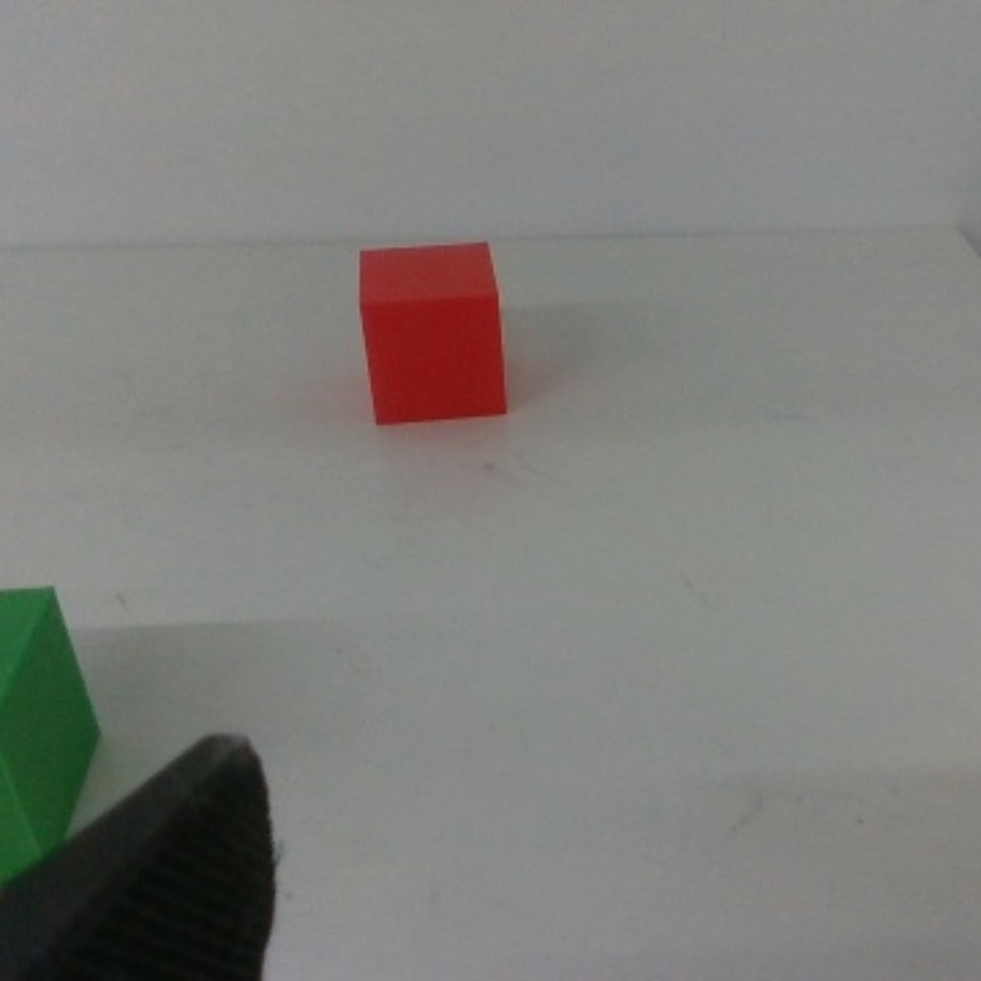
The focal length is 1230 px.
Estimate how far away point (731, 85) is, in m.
0.596
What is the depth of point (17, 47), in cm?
56.6
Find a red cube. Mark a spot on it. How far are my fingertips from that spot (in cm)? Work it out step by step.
Where the fingertips would meet: pixel (650, 818), depth ≈ 11.9 cm
Red cube: pixel (431, 312), depth ≈ 45.6 cm
Forward = object depth - fingertip depth = 45.6 - 11.9 = 33.7 cm
Right of the fingertips ≈ -6.2 cm
Down from the fingertips ≈ -9.8 cm
Distance = √(forward² + right² + down²) = √(33.7² + (-6.2)² + (-9.8)²) = 35.6 cm
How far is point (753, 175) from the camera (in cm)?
62.1
